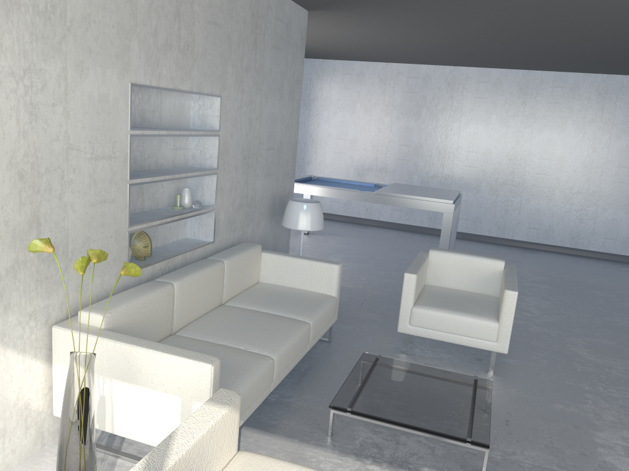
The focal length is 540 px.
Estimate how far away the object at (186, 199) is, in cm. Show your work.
Edges: (186, 187), (186, 208)
True size ≈ 13.7 cm
Size in the image = 208 - 187 = 21 px
Distance = focal length × true size / size in the image = 540 × 13.7 / 21 = 352.3 cm
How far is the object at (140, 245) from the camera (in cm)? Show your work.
Edges: (141, 230), (141, 260)
True size ≈ 17.3 cm
Size in the image = 260 - 230 = 30 px
Distance = focal length × true size / size in the image = 540 × 17.3 / 30 = 311.4 cm
